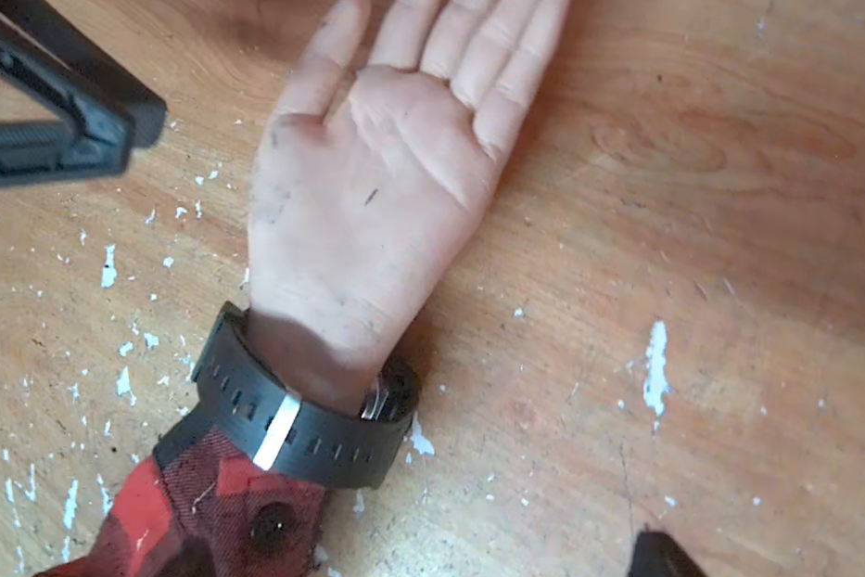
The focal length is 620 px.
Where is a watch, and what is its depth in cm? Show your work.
Location: (302, 441)
Opposite edges: (196, 385), (397, 451)
Size in pixels = sqrt((397 - 196)^2 + (451 - 385)^2) = 212 px
True size: about 6.8 cm
Distance = focal length * true size / size in pixels = 620 * 6.8 / 212 = 19.9 cm
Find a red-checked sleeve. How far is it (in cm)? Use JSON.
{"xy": [215, 498], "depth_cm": 19.3}
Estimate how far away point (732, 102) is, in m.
0.21
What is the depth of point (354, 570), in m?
0.24
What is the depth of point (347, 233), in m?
0.21
